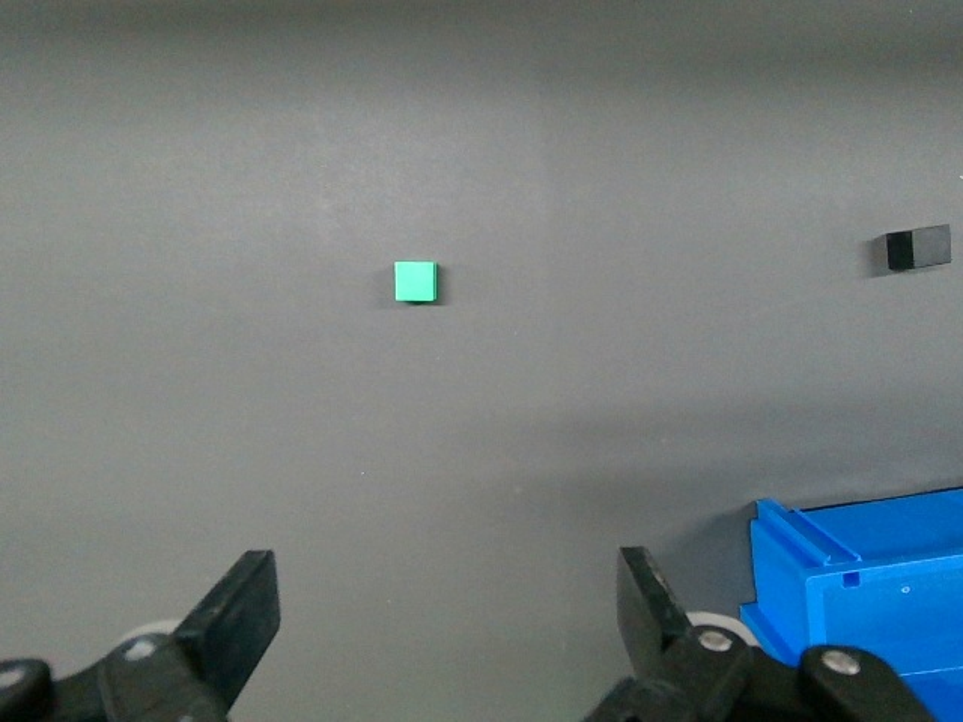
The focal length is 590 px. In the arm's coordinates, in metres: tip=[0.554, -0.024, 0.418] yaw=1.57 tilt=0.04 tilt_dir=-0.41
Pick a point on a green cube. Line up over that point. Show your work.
Green cube: pixel (416, 283)
Spot straight below the gripper: (482, 378)
Offset right in the image ≈ -0.059 m
Offset up in the image ≈ 0.095 m
Image right, in the arm's axes = (cos(yaw), sin(yaw)) = (cos(1.57), sin(1.57)) = (0.001, 1.000)
Image up, in the arm's axes = (-sin(yaw), cos(yaw)) = (-1.000, 0.001)
Move = offset right × image right + offset up × image up = -0.059 × (0.001, 1.000) + 0.095 × (-1.000, 0.001) = (-0.095, -0.059) m
New position = tip + move = (0.554, -0.024) + (-0.095, -0.059) = (0.459, -0.083) m
Length of the move = √((-0.095)² + (-0.059)²) = 0.112 m
Already lined up (within 0.02 m)? 0.112 ≥ 0.02, so no
